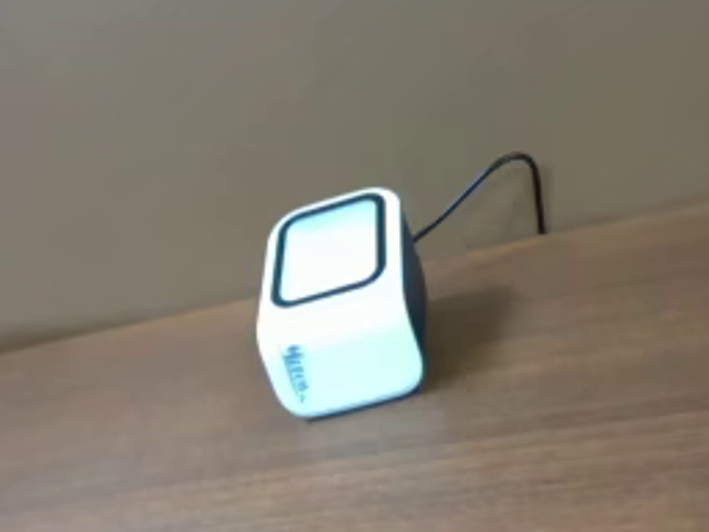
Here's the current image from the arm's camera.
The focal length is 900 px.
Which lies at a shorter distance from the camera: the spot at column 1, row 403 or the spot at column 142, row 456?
the spot at column 142, row 456

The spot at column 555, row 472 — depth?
roughly 40.1 centimeters

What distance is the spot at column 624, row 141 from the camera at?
roughly 58.6 centimeters

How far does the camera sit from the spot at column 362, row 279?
roughly 50.9 centimeters

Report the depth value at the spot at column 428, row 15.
roughly 58.4 centimeters

